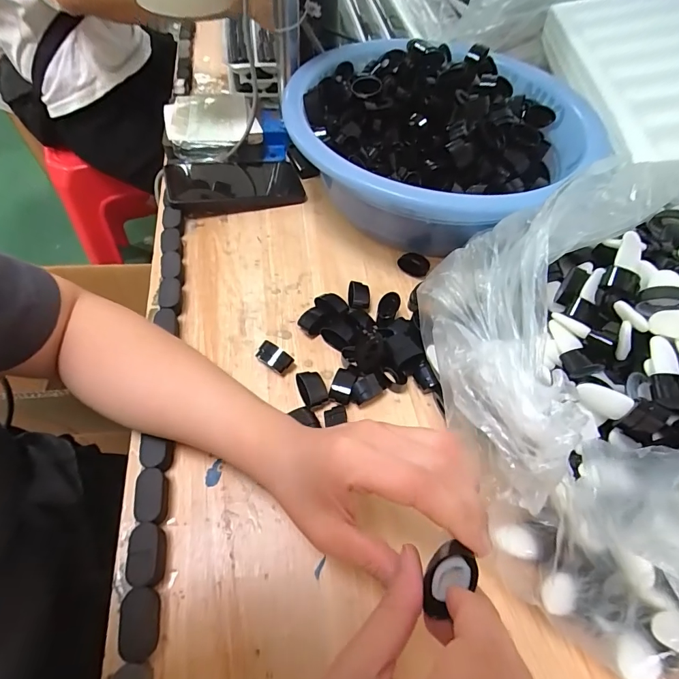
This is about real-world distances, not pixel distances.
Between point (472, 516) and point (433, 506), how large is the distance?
0.02 metres

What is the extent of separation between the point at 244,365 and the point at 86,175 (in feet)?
2.41

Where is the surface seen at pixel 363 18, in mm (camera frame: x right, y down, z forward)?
(46, -624, 770)

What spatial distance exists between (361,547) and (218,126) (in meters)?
0.52

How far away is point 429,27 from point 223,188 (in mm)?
576

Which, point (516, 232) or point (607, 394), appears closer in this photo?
point (607, 394)

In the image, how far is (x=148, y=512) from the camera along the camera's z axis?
0.27 metres

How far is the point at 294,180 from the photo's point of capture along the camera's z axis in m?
0.53

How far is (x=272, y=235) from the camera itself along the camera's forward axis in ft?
1.53

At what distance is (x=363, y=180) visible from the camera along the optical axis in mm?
350

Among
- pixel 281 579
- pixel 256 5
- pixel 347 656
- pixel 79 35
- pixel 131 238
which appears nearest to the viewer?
pixel 347 656

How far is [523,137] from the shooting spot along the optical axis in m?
0.44

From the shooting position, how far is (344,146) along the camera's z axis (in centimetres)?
42.4

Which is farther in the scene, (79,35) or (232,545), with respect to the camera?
(79,35)

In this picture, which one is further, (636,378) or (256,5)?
(256,5)

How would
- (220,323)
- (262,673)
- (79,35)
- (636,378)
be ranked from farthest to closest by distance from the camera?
(79,35) > (220,323) > (636,378) > (262,673)

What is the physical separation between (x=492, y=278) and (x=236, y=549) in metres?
0.26

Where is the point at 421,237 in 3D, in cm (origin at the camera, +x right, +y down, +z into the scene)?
(9.0, -11.2, 43.5)

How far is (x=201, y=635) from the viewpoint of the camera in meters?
0.25

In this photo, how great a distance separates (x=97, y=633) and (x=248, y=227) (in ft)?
1.31

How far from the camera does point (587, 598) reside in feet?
0.72

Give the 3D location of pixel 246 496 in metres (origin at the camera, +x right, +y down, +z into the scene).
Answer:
(-0.070, 0.119, 0.300)

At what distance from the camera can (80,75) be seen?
2.189ft
